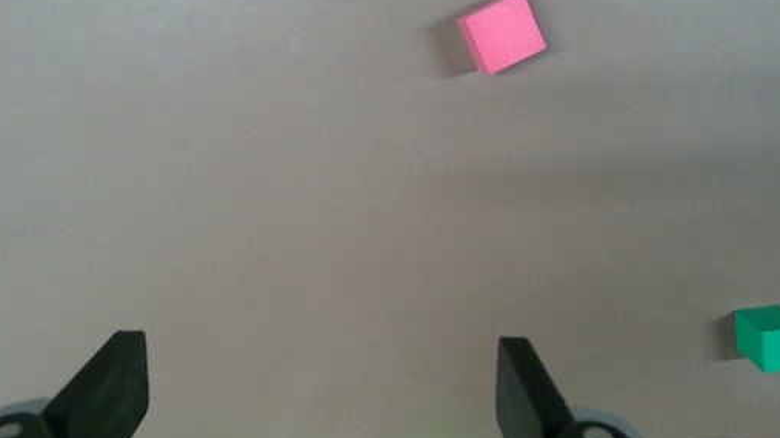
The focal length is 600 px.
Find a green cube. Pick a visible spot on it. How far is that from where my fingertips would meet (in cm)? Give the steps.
Where the fingertips would meet: pixel (322, 370), depth ≈ 16.4 cm
Green cube: pixel (771, 337), depth ≈ 63.0 cm
Forward = object depth − fingertip depth = 63.0 − 16.4 = 46.6 cm
Right of the fingertips ≈ 44.9 cm
Down from the fingertips ≈ 14.3 cm
Total distance = √(forward² + right² + down²) = √(46.6² + 44.9² + 14.3²) = 66.3 cm
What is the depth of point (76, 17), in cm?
63.0
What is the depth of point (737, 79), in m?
0.624
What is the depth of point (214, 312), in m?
0.696
